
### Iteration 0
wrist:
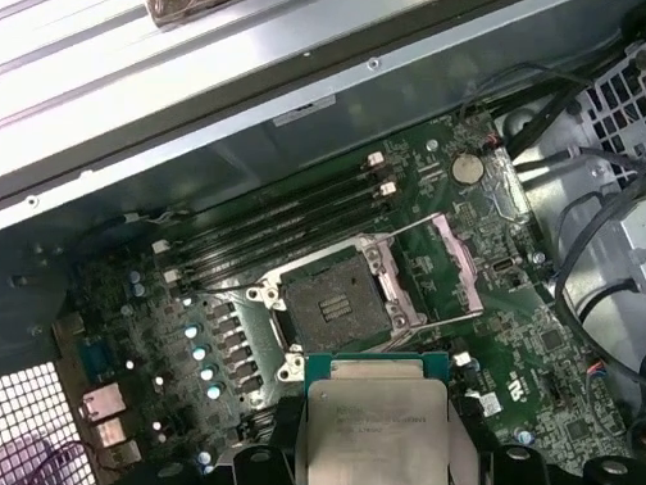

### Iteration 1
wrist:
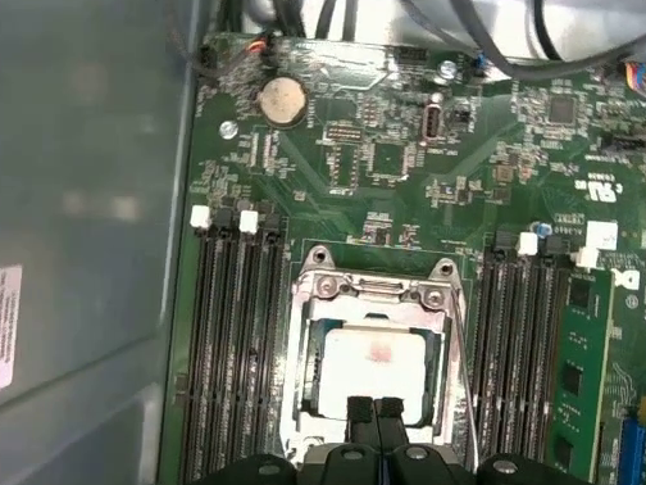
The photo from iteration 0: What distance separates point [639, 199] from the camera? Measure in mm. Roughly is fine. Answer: The camera is 247 mm from point [639, 199].
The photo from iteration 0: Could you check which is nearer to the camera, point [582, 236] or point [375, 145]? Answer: That would be point [582, 236].
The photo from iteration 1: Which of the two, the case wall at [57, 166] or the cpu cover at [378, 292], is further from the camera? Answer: the cpu cover
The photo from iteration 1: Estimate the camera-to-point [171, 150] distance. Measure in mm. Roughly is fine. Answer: The depth is 216 mm.
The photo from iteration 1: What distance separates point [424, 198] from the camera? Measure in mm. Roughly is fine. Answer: I'd say 222 mm.
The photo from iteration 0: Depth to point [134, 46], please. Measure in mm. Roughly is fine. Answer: Roughly 377 mm.
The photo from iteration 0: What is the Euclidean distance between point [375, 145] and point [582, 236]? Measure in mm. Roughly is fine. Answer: About 138 mm, straight-line.
